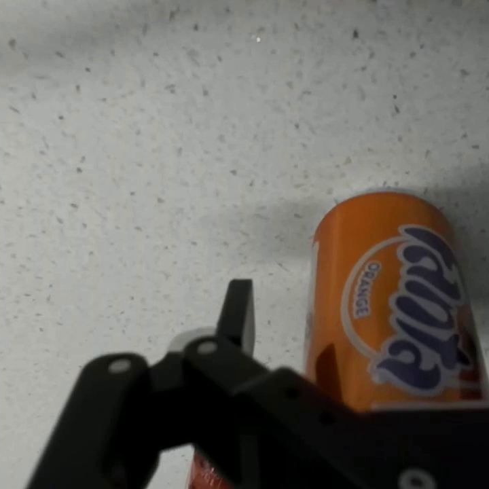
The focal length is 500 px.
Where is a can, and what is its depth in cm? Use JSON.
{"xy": [392, 357], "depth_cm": 13.0}
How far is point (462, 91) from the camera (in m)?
0.155
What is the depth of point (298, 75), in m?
0.157
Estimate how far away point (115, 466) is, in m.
0.084
